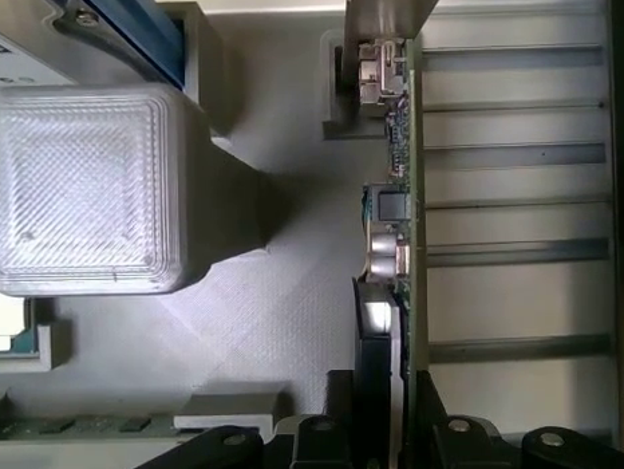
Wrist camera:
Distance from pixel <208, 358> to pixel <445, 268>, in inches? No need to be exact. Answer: About 4 inches
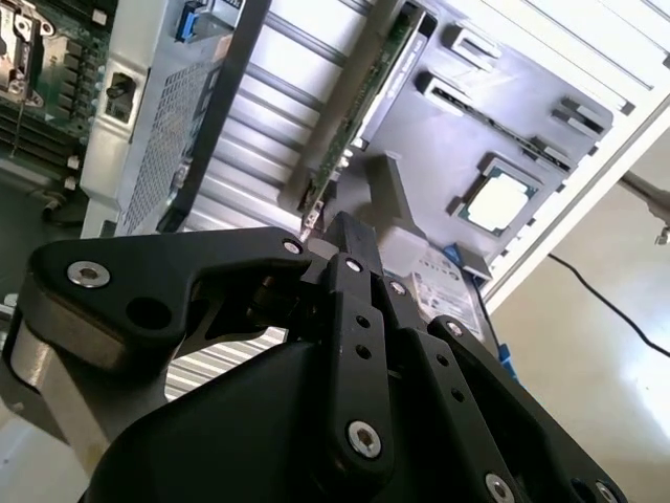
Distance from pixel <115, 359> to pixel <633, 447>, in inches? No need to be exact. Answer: About 105 inches
